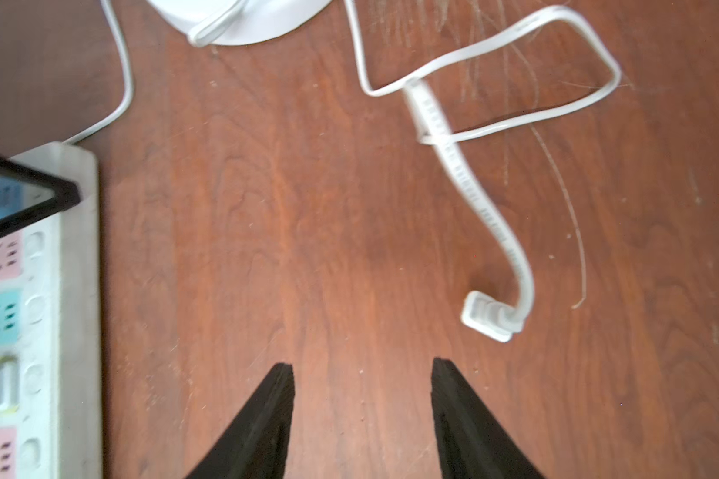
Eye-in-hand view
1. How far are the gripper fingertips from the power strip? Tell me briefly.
Right now, the power strip is 24.6 cm from the gripper tips.
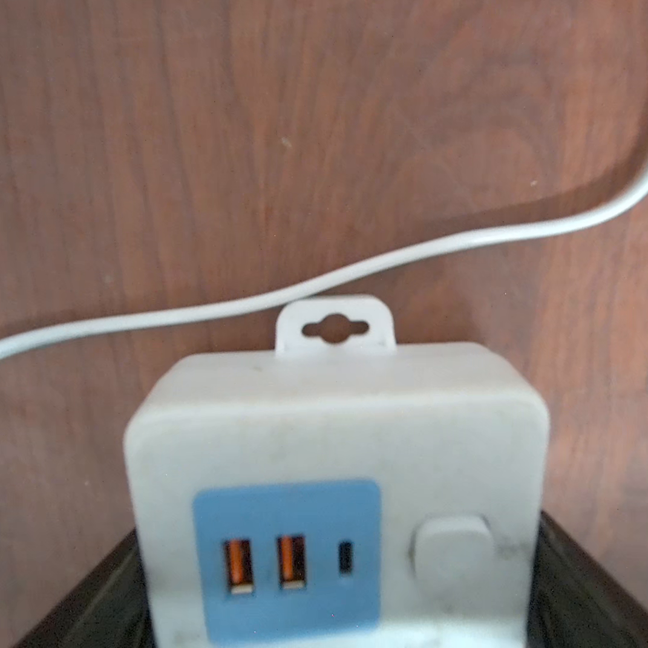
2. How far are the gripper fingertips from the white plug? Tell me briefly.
Right now, the white plug is 3.8 cm from the gripper tips.
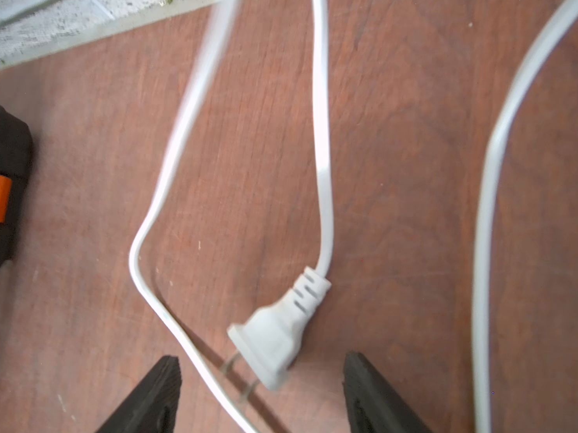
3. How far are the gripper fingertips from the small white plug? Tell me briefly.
Right now, the small white plug is 1.3 cm from the gripper tips.
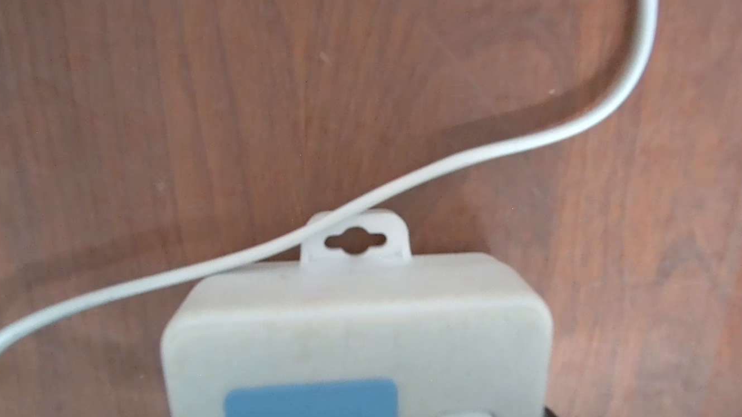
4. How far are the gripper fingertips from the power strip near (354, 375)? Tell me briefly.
Right now, the power strip near (354, 375) is 3.7 cm from the gripper tips.
